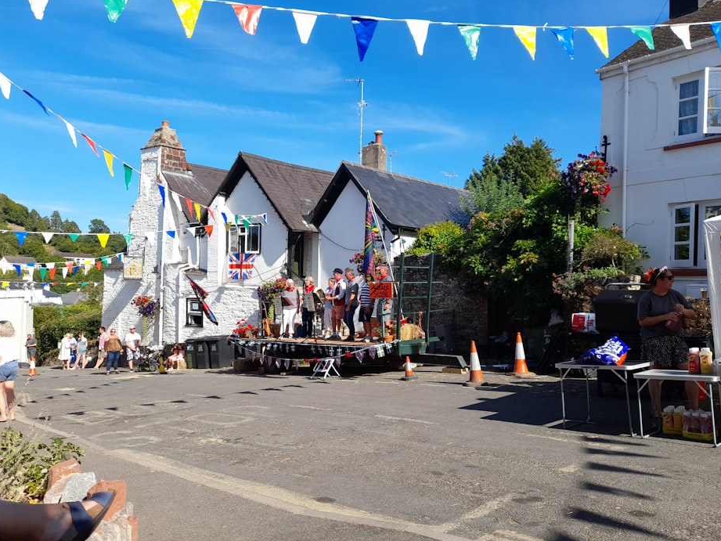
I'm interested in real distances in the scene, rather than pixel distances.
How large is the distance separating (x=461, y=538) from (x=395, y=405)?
584cm

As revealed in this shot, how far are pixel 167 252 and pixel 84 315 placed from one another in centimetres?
981

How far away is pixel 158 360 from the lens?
2603cm

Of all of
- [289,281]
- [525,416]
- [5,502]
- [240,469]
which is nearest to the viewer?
[5,502]

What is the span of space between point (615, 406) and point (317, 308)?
12965mm

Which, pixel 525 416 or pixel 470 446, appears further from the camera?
pixel 525 416

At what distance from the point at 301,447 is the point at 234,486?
1534 millimetres

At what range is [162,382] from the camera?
51.6 ft

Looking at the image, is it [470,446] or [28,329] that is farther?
[28,329]

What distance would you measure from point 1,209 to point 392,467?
259 ft

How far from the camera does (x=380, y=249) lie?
20768 mm

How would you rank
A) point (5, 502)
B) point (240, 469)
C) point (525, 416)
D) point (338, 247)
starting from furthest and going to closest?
1. point (338, 247)
2. point (525, 416)
3. point (240, 469)
4. point (5, 502)

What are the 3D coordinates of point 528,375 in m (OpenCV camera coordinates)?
(3.36, 2.09, 12.90)

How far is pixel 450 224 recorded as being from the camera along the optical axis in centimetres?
2029

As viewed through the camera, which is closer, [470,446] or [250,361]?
[470,446]

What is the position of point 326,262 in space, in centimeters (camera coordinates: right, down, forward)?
(-121, -27, 2290)

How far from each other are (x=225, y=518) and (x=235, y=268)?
20.8 m

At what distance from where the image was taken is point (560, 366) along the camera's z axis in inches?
297

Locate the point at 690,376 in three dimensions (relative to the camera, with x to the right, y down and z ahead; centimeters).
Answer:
(336, 108, 656)

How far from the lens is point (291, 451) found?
23.9ft

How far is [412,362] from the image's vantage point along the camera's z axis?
15.8 metres

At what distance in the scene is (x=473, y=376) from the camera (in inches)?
482

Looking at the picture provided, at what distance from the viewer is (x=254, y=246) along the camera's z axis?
25094 mm
